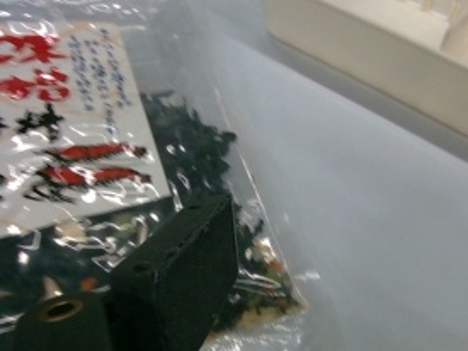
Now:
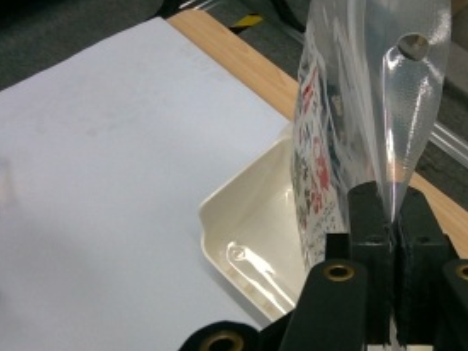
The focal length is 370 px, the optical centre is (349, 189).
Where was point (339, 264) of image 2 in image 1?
on the gripper
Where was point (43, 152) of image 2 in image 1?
out of view
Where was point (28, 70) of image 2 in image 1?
out of view
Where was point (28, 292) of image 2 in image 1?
out of view
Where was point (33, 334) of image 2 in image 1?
out of view
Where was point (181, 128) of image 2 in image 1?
out of view
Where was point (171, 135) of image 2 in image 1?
out of view
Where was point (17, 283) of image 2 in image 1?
out of view
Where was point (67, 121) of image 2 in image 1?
out of view
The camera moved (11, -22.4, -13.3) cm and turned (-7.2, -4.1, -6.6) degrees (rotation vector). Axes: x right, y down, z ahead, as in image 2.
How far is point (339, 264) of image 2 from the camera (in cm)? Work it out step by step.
Match in image 1: it moves with the camera, so can't triangulate
Estimated depth ~ 7.5 cm
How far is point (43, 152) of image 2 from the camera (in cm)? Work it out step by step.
Match in image 1: out of view, so can't triangulate
Estimated depth ~ 41.3 cm
